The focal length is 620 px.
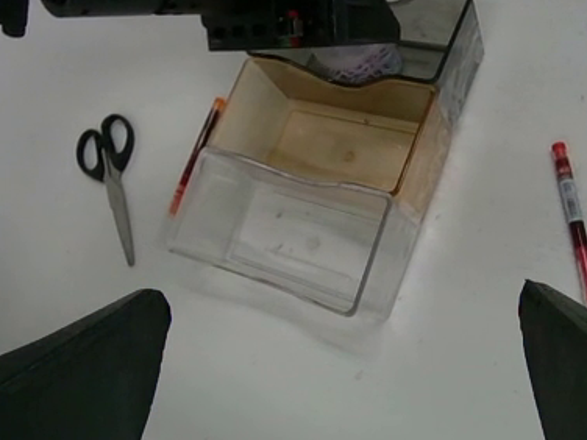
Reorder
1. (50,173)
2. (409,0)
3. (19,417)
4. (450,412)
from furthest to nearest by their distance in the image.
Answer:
(50,173), (409,0), (450,412), (19,417)

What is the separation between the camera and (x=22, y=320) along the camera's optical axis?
0.588m

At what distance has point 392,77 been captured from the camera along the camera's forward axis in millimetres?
411

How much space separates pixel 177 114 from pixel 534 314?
0.492m

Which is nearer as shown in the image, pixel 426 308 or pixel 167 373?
pixel 426 308

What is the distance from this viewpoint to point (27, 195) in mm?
641

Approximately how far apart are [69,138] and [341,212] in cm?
32.0

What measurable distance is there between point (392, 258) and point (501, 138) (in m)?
0.122

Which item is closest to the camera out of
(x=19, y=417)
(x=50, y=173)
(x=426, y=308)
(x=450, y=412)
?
(x=19, y=417)

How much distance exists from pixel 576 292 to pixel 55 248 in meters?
0.458

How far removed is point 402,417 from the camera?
1.307 ft

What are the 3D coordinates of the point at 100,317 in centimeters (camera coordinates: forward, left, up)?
(12.3, 3.7, -1.9)

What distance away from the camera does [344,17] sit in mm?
332

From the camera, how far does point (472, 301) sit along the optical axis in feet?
1.316

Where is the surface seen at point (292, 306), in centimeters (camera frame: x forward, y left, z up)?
(46.3, 0.0, -6.4)

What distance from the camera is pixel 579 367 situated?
0.338 ft

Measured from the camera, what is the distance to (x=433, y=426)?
1.271 ft

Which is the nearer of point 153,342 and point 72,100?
point 153,342

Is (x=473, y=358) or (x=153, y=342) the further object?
(x=473, y=358)

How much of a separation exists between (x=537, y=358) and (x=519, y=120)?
0.331 m

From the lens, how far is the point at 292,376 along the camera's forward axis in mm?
445

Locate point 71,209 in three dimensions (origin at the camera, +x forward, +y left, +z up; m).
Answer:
(0.606, 0.208, 0.010)

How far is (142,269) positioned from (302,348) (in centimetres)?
17.1
